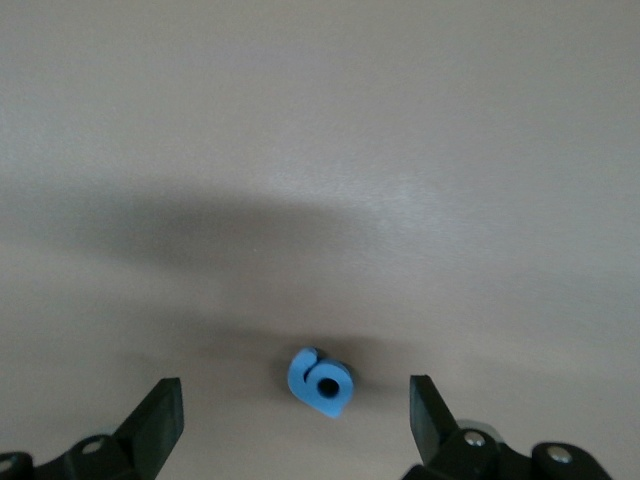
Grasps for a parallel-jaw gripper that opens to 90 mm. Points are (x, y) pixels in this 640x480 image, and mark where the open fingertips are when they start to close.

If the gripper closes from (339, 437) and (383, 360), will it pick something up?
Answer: No

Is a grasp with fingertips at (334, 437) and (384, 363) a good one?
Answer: No

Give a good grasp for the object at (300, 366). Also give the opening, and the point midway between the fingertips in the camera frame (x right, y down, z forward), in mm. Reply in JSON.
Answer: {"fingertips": [[296, 418], [342, 338]], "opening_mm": 47, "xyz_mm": [-1, 68, 192]}

